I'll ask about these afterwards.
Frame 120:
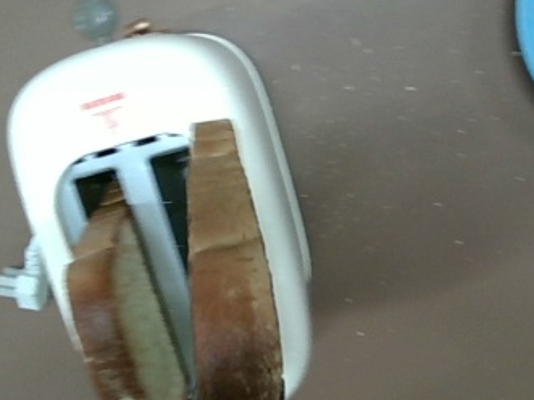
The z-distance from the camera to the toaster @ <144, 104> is 310 mm.
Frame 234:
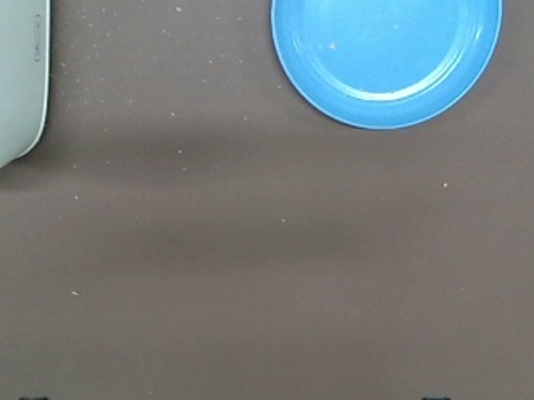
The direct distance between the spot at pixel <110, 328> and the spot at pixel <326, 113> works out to 309 mm.
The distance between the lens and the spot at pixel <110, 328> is 642 mm.
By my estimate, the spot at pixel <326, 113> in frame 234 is 551 mm from the camera.
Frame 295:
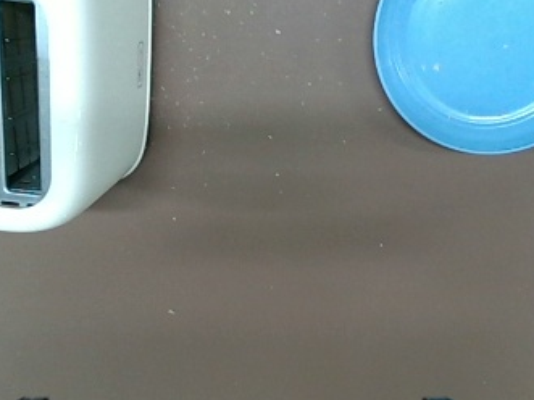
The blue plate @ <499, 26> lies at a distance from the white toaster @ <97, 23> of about 321 mm.
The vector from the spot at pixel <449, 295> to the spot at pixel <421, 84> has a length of 209 mm.
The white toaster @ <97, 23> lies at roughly 409 mm from the camera.
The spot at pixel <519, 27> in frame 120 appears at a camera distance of 433 mm.
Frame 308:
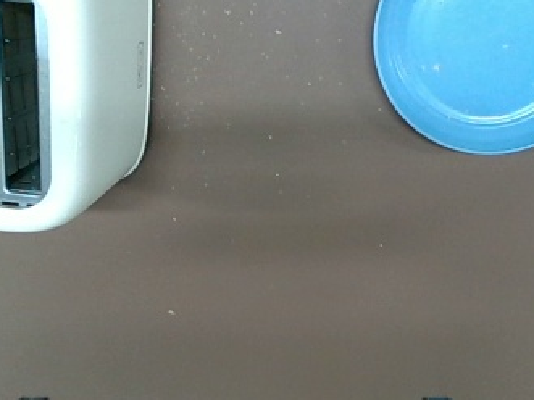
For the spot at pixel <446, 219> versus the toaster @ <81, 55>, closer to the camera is the toaster @ <81, 55>.
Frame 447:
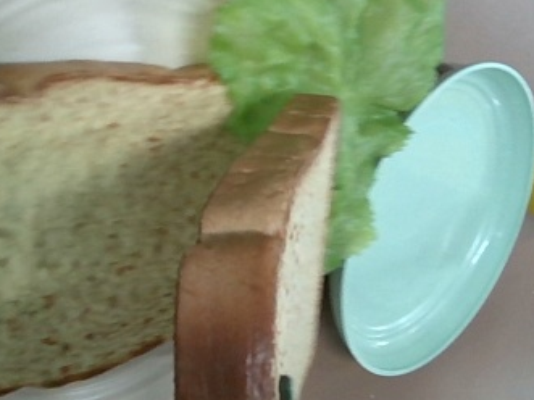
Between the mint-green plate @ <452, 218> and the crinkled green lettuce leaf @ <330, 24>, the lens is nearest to the crinkled green lettuce leaf.
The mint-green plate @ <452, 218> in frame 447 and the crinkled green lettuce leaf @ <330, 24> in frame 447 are 232 mm apart.
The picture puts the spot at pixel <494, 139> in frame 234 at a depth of 590 mm.
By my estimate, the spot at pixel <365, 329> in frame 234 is 653 mm from the camera.
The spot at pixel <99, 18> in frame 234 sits 540 mm from the camera.
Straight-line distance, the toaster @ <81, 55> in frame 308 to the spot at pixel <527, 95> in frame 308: 362 mm.
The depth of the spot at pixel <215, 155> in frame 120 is 188 mm.
